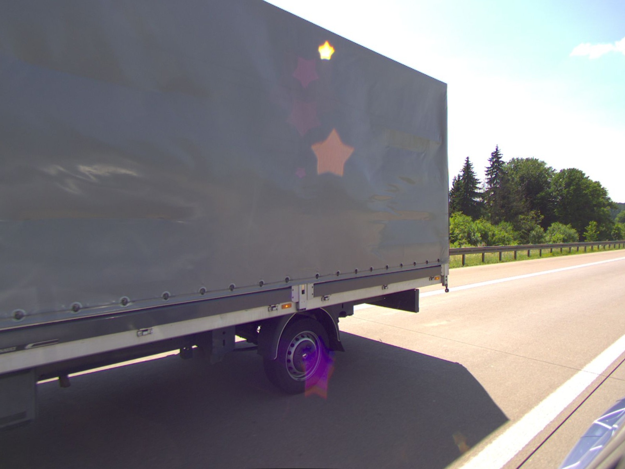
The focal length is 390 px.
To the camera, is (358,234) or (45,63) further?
(358,234)

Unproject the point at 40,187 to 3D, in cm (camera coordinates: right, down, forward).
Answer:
(-156, -26, 215)

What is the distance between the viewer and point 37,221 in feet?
6.95

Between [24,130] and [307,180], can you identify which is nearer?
[24,130]

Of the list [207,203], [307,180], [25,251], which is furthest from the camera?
[307,180]

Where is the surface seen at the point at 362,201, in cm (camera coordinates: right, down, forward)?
(47, -30, 366)

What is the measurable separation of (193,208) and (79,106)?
0.87 m

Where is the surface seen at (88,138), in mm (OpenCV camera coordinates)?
(-1319, -546, 2219)

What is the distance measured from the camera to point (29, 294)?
2.09m

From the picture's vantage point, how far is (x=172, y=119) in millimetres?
2383

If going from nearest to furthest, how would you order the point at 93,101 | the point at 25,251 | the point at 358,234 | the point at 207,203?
the point at 25,251, the point at 93,101, the point at 207,203, the point at 358,234

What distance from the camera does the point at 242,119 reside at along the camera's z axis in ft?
9.16

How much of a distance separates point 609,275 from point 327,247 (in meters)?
14.3

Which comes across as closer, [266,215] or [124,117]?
[124,117]

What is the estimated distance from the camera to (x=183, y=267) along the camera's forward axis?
251cm

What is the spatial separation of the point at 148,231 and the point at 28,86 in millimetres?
986

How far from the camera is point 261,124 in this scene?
2911mm

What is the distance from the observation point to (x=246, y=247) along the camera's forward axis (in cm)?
288

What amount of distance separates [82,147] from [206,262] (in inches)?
39.9

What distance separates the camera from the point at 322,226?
11.0ft

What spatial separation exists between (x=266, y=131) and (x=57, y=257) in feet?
5.31

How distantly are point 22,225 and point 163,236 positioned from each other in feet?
2.47

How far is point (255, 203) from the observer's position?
114 inches
